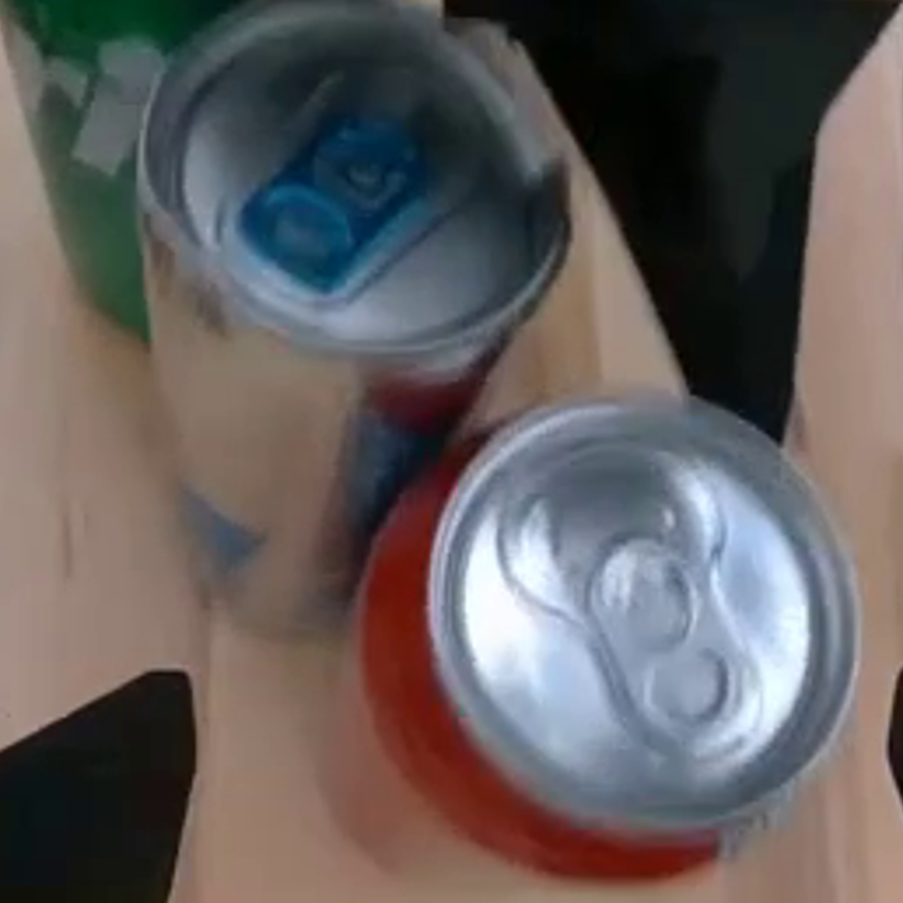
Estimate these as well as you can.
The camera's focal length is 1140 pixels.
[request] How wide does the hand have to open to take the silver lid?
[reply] About 5.5 centimeters, judging by the image.
